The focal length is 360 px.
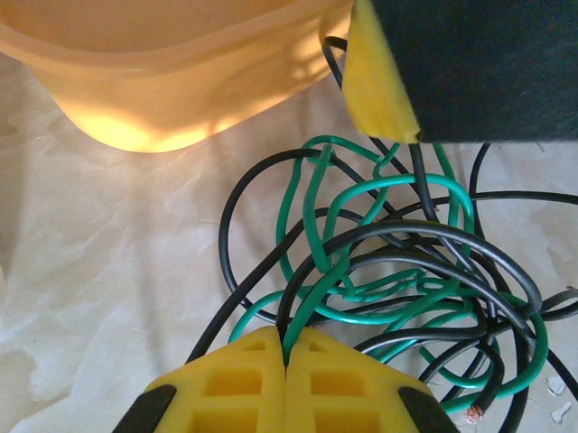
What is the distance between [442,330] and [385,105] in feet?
0.241

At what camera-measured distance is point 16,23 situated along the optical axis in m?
0.164

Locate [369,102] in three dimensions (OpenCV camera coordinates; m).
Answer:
(0.022, -0.030, 0.091)

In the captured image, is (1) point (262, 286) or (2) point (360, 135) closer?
(1) point (262, 286)

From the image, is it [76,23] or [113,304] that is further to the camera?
[76,23]

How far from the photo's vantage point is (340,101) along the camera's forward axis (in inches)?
7.18

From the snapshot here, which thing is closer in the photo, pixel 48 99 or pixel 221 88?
pixel 221 88

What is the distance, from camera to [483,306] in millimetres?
128

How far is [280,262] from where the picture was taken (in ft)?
0.445

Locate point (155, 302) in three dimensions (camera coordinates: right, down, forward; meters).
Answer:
(-0.048, 0.031, 0.134)

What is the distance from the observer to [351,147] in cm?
15.7

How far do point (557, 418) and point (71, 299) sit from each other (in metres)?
0.193

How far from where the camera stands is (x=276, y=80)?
14.8cm

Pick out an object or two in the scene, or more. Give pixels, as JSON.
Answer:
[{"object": "cables", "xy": [312, 207]}]

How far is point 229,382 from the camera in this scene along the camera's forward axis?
0.072 metres

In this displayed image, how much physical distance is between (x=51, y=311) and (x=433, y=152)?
0.181m

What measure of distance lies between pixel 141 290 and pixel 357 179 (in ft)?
0.332

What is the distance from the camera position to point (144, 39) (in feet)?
0.574
